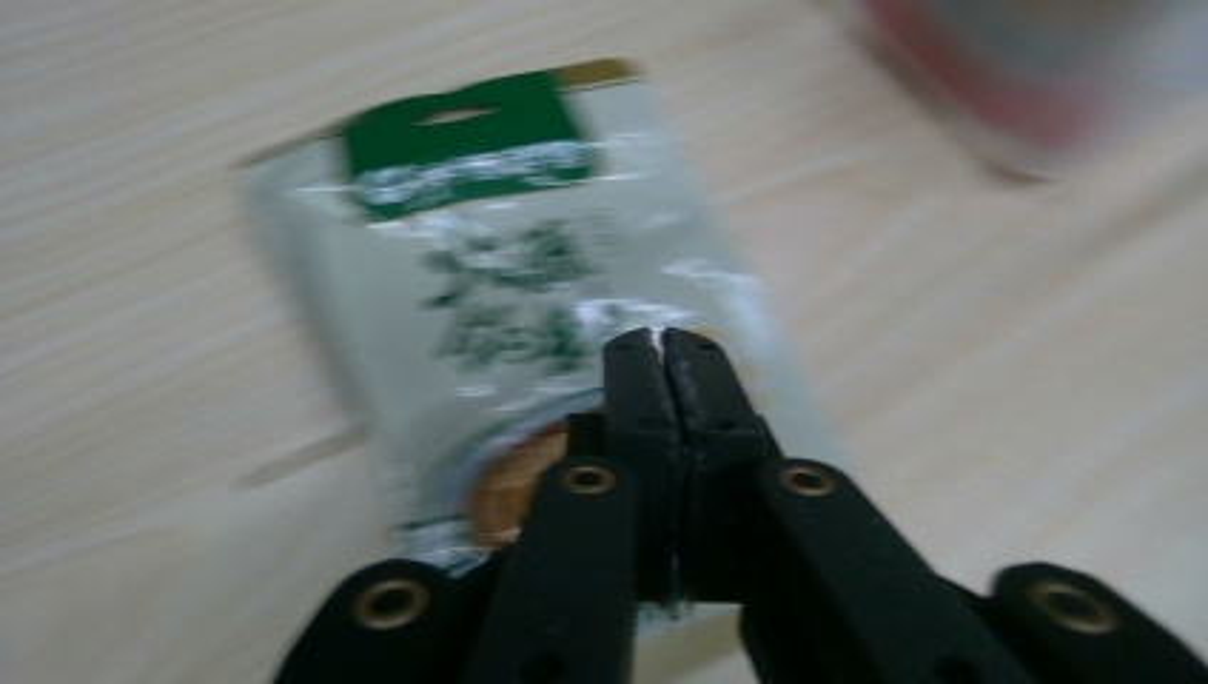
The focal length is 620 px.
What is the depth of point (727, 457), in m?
0.080
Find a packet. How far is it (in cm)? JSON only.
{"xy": [488, 229], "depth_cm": 17.7}
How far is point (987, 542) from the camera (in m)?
0.157
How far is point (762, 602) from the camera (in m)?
0.073
